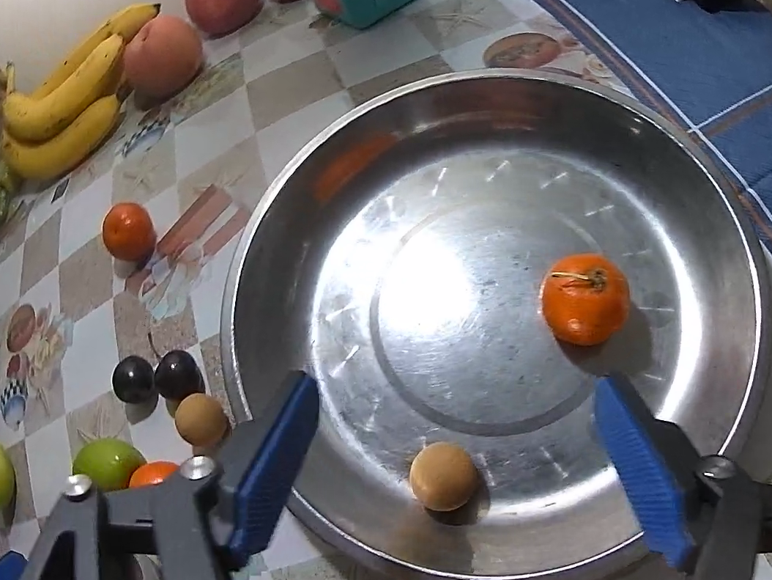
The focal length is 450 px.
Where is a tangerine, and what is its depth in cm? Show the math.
Position in the image: (586, 299)
Opposite edges: (582, 254), (588, 347)
Size in the image = √((588 − 582)² + (347 − 254)²) = 93 px
Actual size ≈ 3.7 cm
Distance from the camera = focal length × actual size ÷ size in the image = 450 × 3.7 ÷ 93 = 17.9 cm
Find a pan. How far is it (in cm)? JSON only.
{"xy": [280, 262], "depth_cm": 20.5}
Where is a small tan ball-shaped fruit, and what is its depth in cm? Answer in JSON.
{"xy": [443, 476], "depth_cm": 15.1}
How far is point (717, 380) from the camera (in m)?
0.156
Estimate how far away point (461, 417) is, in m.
0.182
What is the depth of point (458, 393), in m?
0.187
